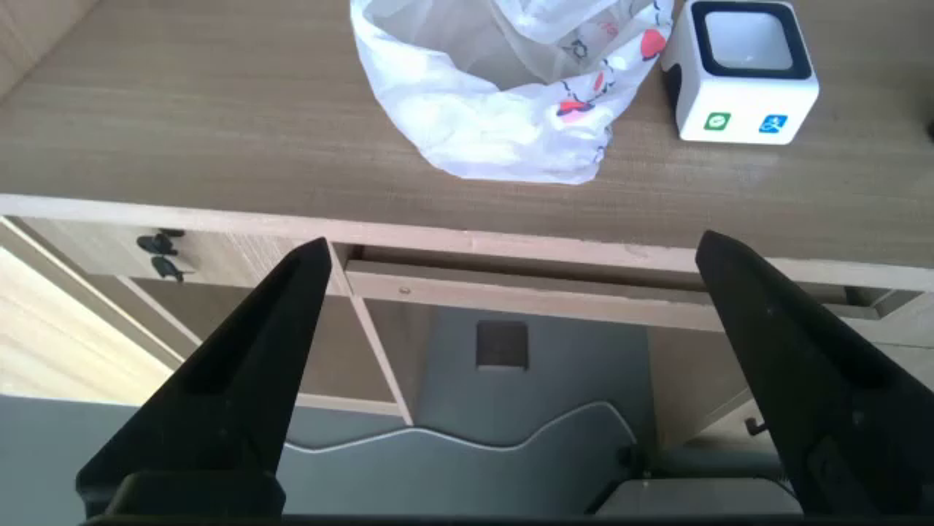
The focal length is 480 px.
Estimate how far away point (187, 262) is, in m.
0.469
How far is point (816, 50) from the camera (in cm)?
50.3
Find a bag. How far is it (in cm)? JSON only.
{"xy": [501, 110], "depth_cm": 32.9}
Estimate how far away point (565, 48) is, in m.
0.478
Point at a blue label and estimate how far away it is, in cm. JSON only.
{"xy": [774, 123], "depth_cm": 39.6}
